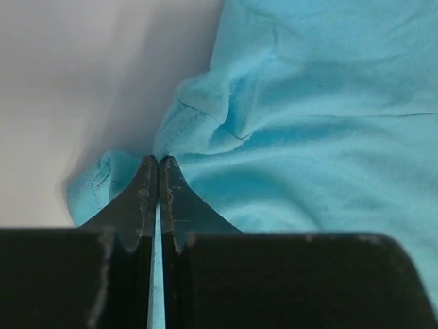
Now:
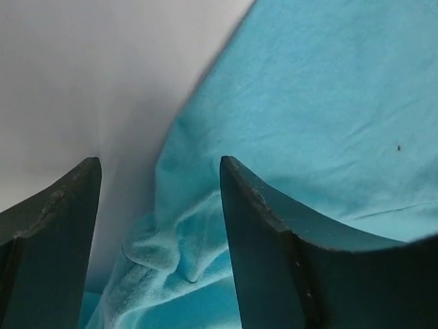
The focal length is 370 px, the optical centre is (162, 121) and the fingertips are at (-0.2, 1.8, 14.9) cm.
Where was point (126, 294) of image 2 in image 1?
[176, 131]
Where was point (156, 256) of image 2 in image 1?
[207, 101]
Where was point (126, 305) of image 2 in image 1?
[174, 141]
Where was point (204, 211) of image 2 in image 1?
[256, 73]
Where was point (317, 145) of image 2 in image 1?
[364, 31]
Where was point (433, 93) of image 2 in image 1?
out of view
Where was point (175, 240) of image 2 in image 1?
[226, 90]
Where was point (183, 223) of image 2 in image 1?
[236, 81]
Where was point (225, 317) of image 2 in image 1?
[266, 195]
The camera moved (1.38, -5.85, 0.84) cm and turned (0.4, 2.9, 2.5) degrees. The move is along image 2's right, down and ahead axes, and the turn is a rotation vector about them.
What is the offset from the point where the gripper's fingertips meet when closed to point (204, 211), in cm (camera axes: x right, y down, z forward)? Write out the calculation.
Same point in image 1: (256, 73)
Lens distortion: small
Without the rotation = (256, 73) rotated by (-0.4, -2.9, -2.5) degrees = (234, 73)
Disparity in y = 73 − 211 = -138 px
Pixels from centre = 73 − 121 = -48 px
Depth = (focal length × move down − pixels from centre × move ahead) / disparity = (370 × (-5.85) − (-48) × 0.84) / (-138) = (-2164.5 − (-40.32)) / (-138) = -2124.18 / (-138) = 15.4 cm
Right of the camera = (x − centre x) × depth / focal length = (204 − 162) × 15.4 / 370 = 1.7 cm
Down from the camera = (y − centre y) × depth / focal length = (211 − 121) × 15.4 / 370 = 3.7 cm
Offset = (right, down, depth) − fingertips = (1.7, 3.7, 15.4) − (-0.2, 1.8, 14.9) = (1.9, 1.9, 0.5) cm
Between the fingers? maybe
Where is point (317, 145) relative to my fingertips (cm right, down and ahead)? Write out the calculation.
Same point in image 1: (364, 31)
Lens distortion: small
Without the rotation = (364, 31) rotated by (-0.4, -2.9, -2.5) degrees = (336, 28)
Disparity in y = 28 − 145 = -117 px
Pixels from centre = 28 − 121 = -93 px
Depth = (focal length × move down − pixels from centre × move ahead) / disparity = (370 × (-5.85) − (-93) × 0.84) / (-117) = (-2164.5 − (-78.12)) / (-117) = -2086.38 / (-117) = 17.8 cm
Right of the camera = (x − centre x) × depth / focal length = (317 − 162) × 17.8 / 370 = 7.5 cm
Down from the camera = (y − centre y) × depth / focal length = (145 − 121) × 17.8 / 370 = 1.2 cm
Offset = (right, down, depth) − fingertips = (7.5, 1.2, 17.8) − (-0.2, 1.8, 14.9) = (7.7, -0.6, 2.9) cm
Between the fingers? no
